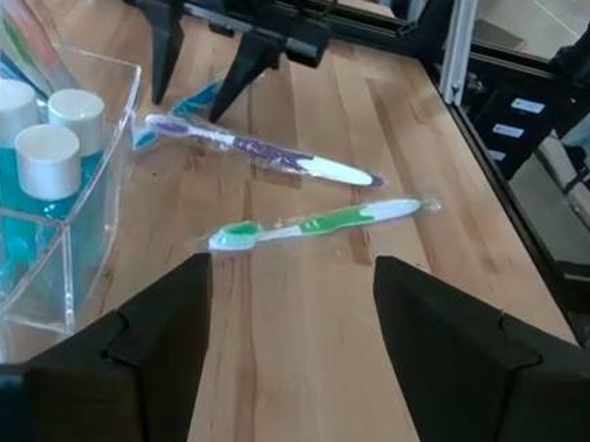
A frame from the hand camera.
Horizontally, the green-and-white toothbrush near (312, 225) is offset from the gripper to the right.
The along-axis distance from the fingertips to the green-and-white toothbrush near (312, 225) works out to 18 cm.
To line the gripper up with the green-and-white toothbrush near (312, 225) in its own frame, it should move 3 cm right and 6 cm down.
